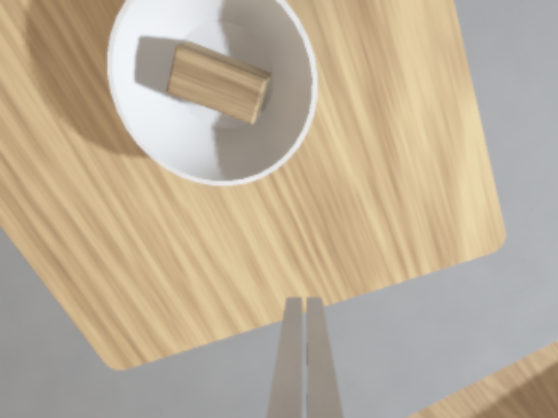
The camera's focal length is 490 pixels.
What depth does the camera see the bowl located at (231, 31) at (millimetres)?
294 mm, roughly.

how far from the block located at (217, 82) are the gripper tips right now
(Unit: millimetres)
approx 206 mm

Lining up with the bowl located at (231, 31) — what's the left/right and up/down move for the gripper (millimetres)?
Shift it 42 mm left and 46 mm up.

